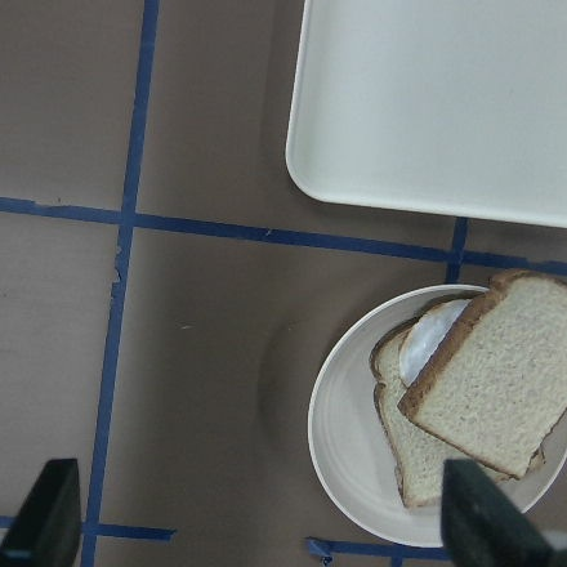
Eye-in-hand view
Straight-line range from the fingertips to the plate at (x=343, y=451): 302 mm.
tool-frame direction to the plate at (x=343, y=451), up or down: Down.
